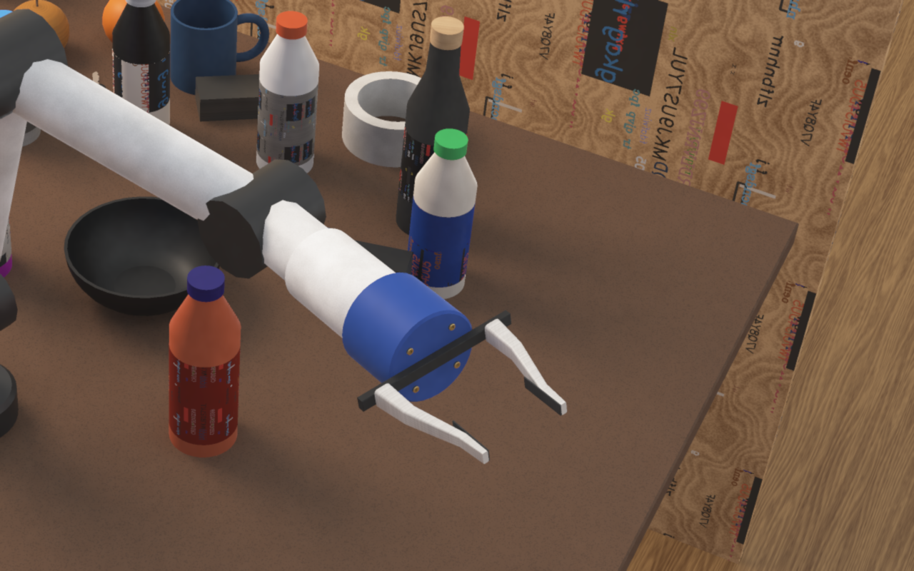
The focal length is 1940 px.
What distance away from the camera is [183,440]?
1.651 metres

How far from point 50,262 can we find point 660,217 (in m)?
0.609

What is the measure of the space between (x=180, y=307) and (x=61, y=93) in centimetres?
27.9

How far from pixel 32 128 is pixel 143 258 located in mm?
220

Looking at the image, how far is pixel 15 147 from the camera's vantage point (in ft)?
4.667

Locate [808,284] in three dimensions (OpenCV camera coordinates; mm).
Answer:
(427, -1, 2359)

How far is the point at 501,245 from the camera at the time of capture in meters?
1.915

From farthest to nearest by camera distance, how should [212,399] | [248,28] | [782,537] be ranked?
[782,537]
[248,28]
[212,399]

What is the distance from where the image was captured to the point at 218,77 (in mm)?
2035

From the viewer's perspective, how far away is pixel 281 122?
6.285 feet

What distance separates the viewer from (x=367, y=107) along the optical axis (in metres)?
2.040

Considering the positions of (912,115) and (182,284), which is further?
(912,115)

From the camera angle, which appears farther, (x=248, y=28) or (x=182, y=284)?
(x=248, y=28)

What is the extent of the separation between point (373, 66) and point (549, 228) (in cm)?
58.1

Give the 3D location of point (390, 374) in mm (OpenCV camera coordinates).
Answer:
(-43, 57, 1247)

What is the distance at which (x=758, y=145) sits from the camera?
227.3cm

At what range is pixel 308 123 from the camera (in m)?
1.928
